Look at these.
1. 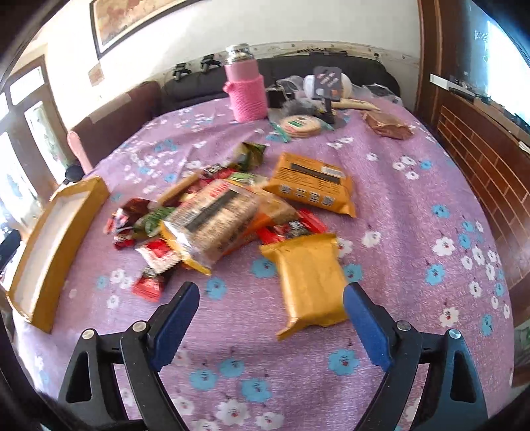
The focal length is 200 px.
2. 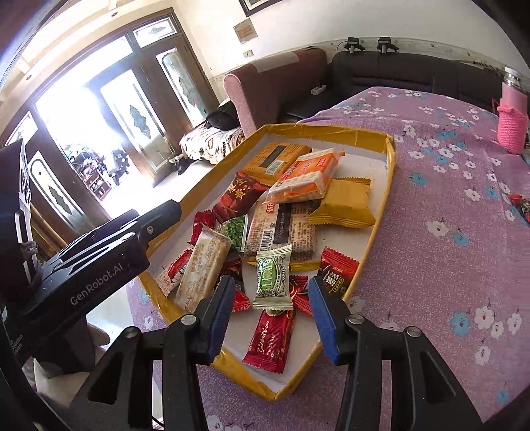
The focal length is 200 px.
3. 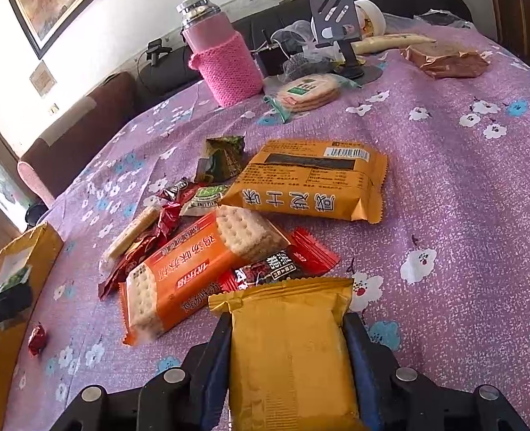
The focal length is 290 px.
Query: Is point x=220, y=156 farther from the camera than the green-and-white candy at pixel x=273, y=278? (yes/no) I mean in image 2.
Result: Yes.
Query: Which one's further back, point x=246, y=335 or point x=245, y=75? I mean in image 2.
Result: point x=245, y=75
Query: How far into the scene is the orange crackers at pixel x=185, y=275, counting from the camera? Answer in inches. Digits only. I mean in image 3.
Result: 6.7
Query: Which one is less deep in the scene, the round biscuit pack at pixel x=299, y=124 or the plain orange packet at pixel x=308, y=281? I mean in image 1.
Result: plain orange packet
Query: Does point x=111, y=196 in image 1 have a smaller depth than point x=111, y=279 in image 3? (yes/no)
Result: No.
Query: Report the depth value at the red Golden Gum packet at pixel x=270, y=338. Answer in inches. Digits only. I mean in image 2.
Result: 5.7
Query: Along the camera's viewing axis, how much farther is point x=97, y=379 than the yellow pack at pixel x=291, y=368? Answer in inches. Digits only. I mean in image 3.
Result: 2.9
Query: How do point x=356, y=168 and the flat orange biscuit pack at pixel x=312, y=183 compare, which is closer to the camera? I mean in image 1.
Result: flat orange biscuit pack at pixel x=312, y=183
